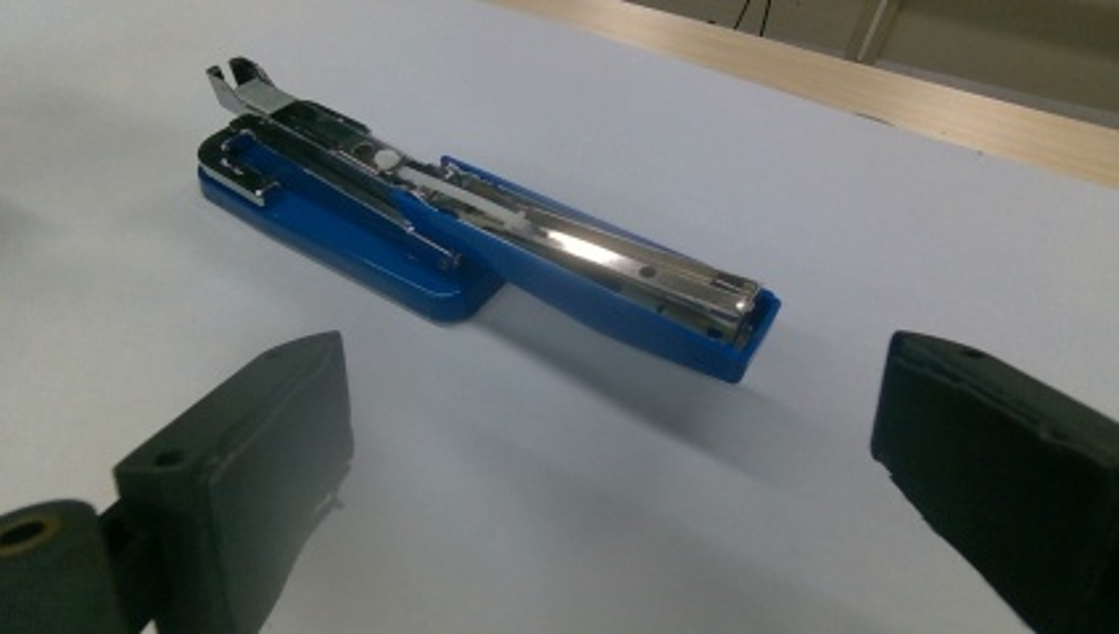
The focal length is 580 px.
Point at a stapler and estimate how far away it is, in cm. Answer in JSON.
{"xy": [486, 244], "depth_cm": 16.2}
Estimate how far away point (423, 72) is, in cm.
28.4
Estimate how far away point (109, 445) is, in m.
0.15
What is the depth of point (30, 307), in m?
0.18
